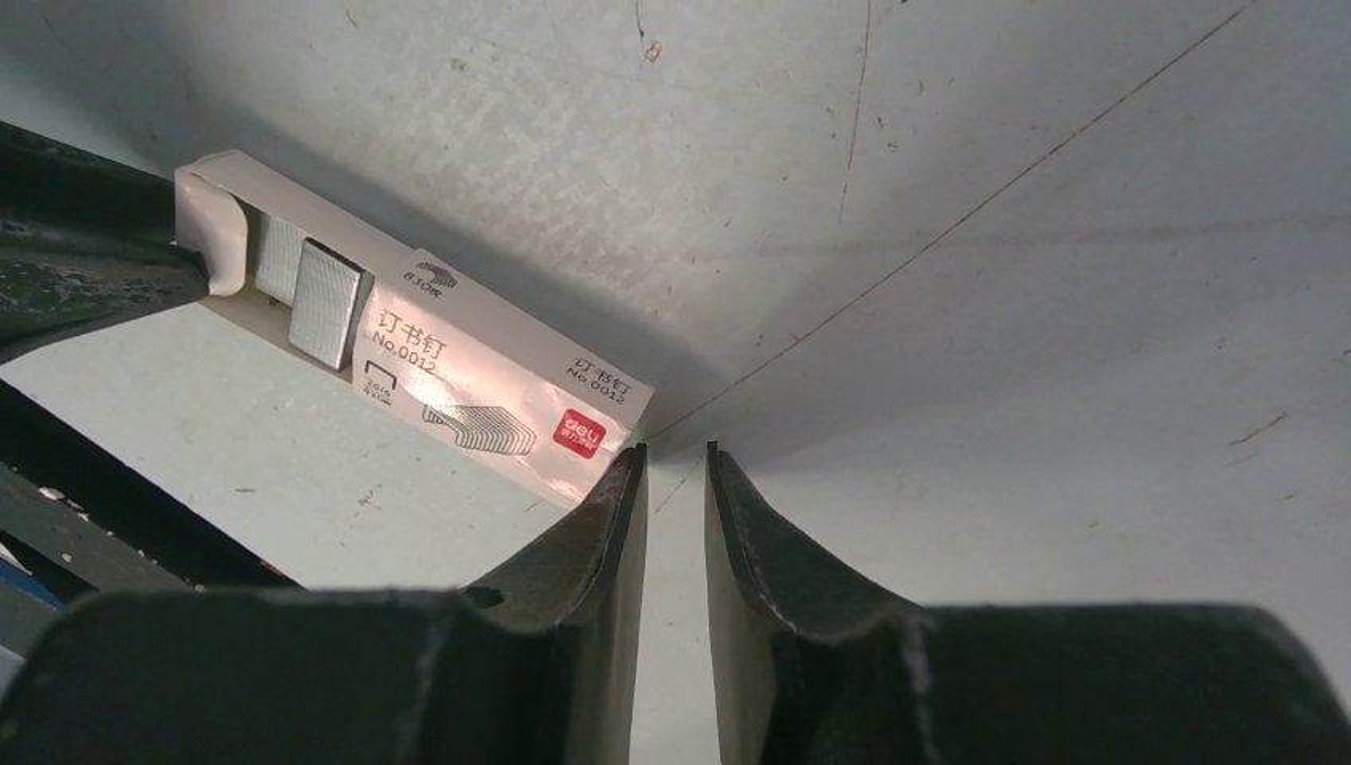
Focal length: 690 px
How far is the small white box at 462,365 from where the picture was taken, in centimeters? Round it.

The depth is 13 centimeters.

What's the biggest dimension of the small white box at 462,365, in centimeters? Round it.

It's about 9 centimeters long.

